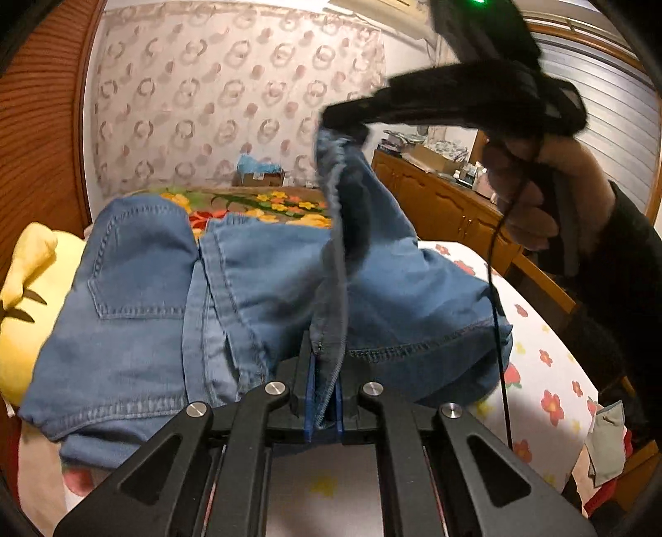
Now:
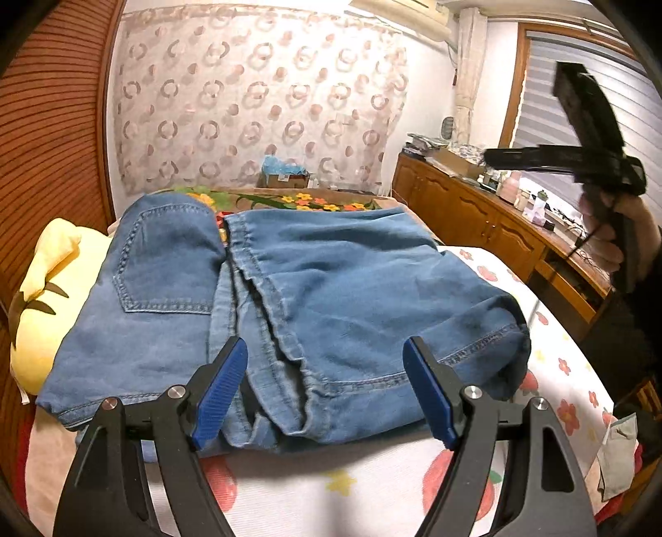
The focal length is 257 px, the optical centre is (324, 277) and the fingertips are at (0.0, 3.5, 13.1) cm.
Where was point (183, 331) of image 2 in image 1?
[158, 336]
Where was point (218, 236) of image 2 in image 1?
[191, 237]
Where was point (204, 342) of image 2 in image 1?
[178, 346]
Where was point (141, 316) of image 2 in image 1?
[116, 322]
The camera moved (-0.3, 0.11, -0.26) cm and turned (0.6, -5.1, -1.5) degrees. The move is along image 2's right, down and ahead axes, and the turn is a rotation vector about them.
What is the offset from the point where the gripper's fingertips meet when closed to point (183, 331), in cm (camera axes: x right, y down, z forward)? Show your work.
Match in image 1: (158, 336)
Lens distortion: too large to triangulate
Depth by eye ≈ 15.3 cm
Right of the camera ≈ -9.6 cm
Down from the camera ≈ 3.7 cm
From the fingertips = (right, down, depth) - fingertips = (-9.6, 3.7, 15.3) - (0.0, 3.5, 13.1) = (-9.6, 0.2, 2.2) cm
Would the fingertips close on that exact spot? no
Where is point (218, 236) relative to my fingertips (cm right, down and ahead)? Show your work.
Match in image 1: (191, 237)
Lens distortion: too large to triangulate
Depth by eye ≈ 24.3 cm
Right of the camera ≈ -10.8 cm
Down from the camera ≈ -4.2 cm
From the fingertips = (right, down, depth) - fingertips = (-10.8, -4.2, 24.3) - (0.0, 3.5, 13.1) = (-10.8, -7.7, 11.2) cm
Would the fingertips close on that exact spot? no
